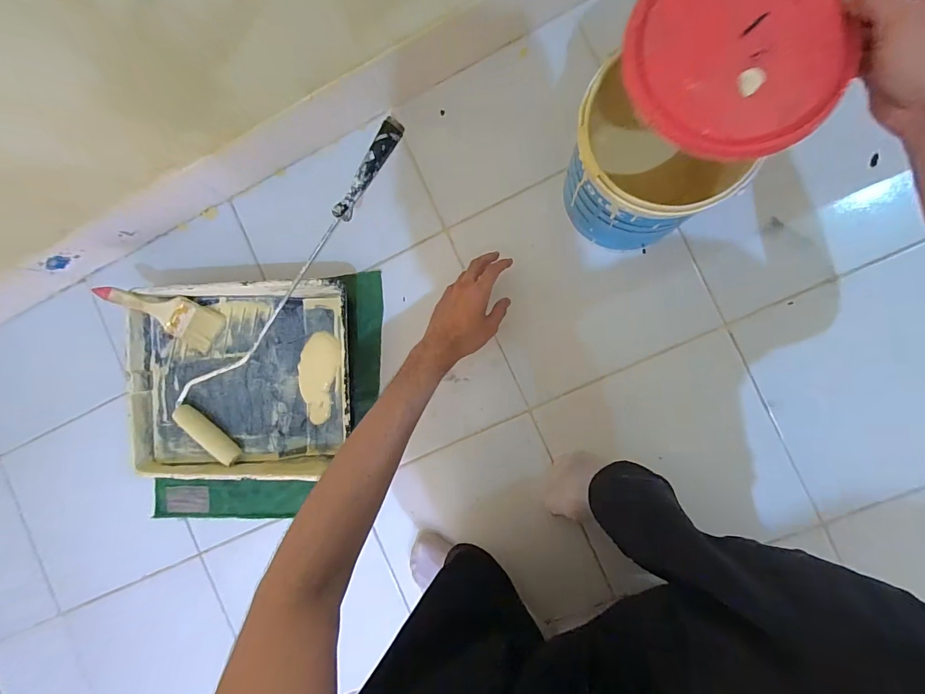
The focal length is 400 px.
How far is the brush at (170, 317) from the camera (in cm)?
59.5
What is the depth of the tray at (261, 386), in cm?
60.9
